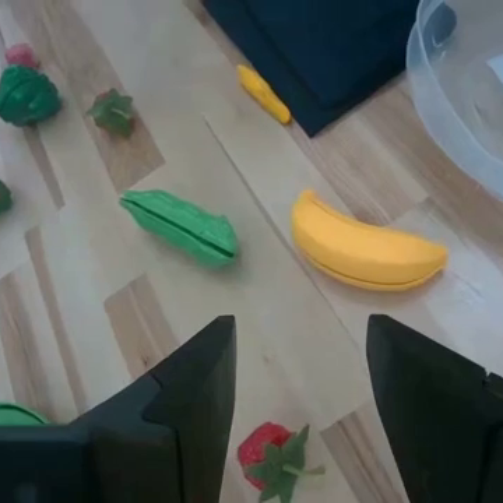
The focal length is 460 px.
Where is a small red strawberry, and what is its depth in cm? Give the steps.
Pixel: (273, 447)
Edge pixels: (259, 426), (295, 479)
Apparent size = √((295 − 259)² + (479 − 426)²) = 64 px
True size ≈ 3.2 cm
Depth = focal length × true size / apparent size = 460 × 3.2 / 64 = 23.0 cm
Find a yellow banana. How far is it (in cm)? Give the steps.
Pixel: (375, 257)
Edge pixels: (292, 221), (428, 278)
Apparent size = √((428 − 292)² + (278 − 221)²) = 147 px
True size ≈ 8.3 cm
Depth = focal length × true size / apparent size = 460 × 8.3 / 147 = 26.0 cm
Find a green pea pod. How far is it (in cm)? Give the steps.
Pixel: (194, 229)
Edge pixels: (169, 242), (192, 204)
Apparent size = √((192 − 169)² + (242 − 204)²) = 44 px
True size ≈ 2.9 cm
Depth = focal length × true size / apparent size = 460 × 2.9 / 44 = 30.3 cm
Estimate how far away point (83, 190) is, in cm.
37.3
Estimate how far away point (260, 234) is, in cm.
30.7
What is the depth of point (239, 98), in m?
0.356
